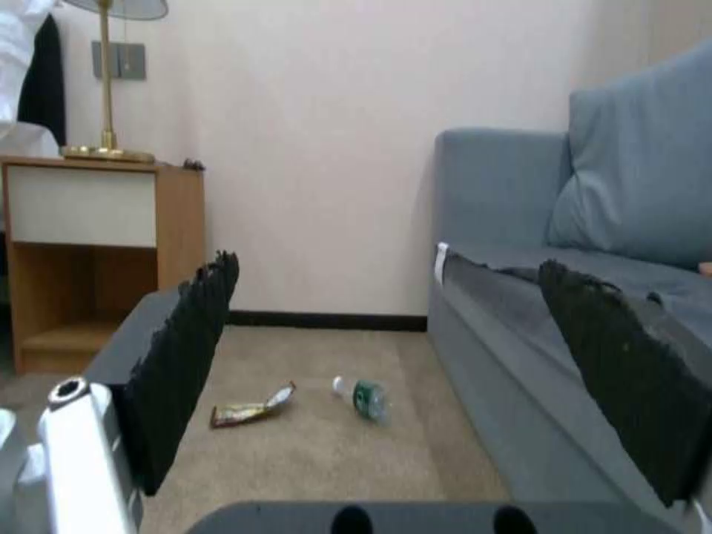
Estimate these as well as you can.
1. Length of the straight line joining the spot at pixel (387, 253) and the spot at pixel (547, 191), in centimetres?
58.7 centimetres
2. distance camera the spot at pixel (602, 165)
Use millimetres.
1071 millimetres
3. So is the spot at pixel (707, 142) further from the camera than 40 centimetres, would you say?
yes
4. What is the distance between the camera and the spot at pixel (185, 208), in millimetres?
1131 millimetres
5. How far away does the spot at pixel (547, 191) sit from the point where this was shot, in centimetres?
123.1 centimetres
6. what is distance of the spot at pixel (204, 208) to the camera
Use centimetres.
128.7 centimetres
